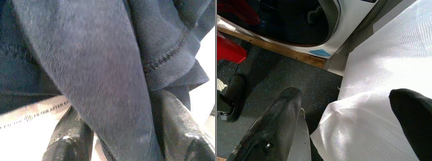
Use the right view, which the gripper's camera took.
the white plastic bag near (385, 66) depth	17.5 cm.
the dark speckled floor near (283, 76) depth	61.8 cm.
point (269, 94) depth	60.4 cm.
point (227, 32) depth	68.9 cm.
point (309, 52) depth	63.5 cm.
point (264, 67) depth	61.1 cm.
